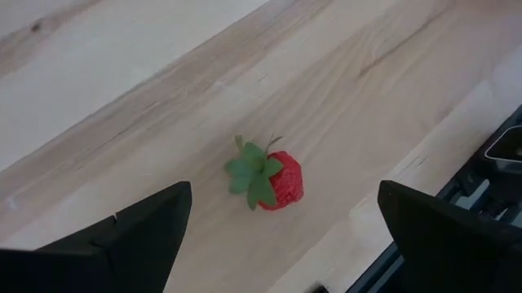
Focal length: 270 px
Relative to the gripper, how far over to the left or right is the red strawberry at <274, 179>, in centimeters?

left: 0.4

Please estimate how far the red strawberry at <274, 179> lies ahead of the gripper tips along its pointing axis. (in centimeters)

3.6

